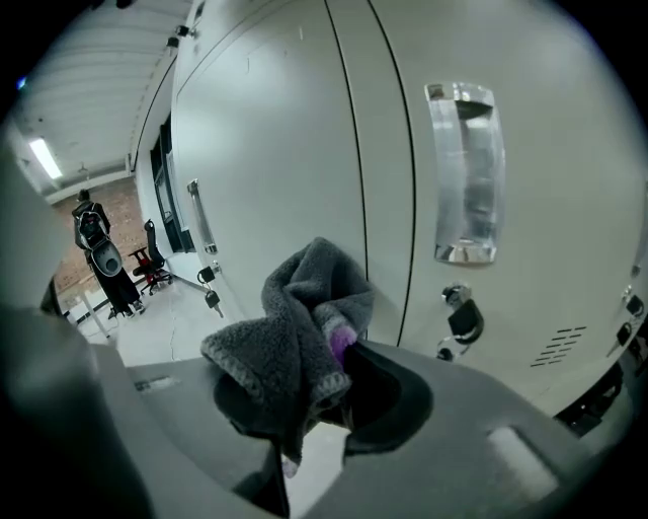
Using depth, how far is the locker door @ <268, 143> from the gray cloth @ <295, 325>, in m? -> Approximately 0.12 m
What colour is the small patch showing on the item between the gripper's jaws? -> The small patch is purple.
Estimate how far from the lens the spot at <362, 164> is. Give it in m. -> Approximately 0.08 m
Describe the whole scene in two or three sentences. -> A gripper holds a bunched-up piece of fabric in front of pale cabinet doors that have handles and keys hanging from their locks. In the background on the left, a person stands near an office chair in a room with a light floor and a lit ceiling lamp.
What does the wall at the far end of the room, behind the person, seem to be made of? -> Brick
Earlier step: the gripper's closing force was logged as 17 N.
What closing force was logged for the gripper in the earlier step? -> 17 N
